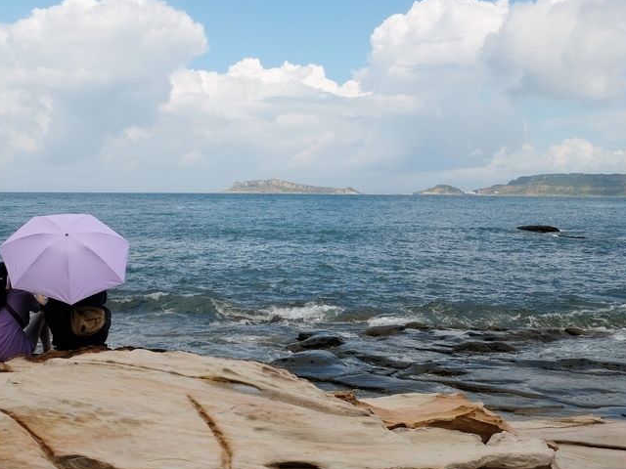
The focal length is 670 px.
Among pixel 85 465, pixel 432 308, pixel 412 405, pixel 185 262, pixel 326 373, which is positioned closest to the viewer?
pixel 85 465

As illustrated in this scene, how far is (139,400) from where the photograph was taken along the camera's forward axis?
5987 millimetres

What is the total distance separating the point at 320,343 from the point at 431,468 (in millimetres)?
11856

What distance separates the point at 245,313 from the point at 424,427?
50.4 ft

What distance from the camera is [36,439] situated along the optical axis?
4945mm

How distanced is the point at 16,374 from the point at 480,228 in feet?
216

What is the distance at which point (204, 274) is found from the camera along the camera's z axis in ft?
101

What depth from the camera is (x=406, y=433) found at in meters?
6.88

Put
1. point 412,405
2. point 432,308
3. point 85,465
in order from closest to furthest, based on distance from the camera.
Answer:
1. point 85,465
2. point 412,405
3. point 432,308

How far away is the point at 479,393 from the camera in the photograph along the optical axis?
44.0ft

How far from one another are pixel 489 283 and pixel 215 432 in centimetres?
2517

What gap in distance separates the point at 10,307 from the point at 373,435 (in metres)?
4.58

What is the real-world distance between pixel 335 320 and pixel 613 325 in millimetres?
8616

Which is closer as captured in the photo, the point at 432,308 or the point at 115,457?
the point at 115,457

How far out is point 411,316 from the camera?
2223cm

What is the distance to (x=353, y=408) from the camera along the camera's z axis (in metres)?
7.31

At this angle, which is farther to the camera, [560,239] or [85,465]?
[560,239]

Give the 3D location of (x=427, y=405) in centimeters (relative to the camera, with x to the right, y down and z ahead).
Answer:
(148, 223, 865)

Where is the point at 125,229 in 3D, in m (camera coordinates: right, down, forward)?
(-17.48, -0.49, 60.96)

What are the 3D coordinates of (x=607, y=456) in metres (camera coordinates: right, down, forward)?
(3.69, 2.80, 8.56)

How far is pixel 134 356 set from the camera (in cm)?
760

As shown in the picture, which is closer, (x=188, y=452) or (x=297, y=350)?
(x=188, y=452)

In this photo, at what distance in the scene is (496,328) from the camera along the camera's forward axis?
20.5 meters
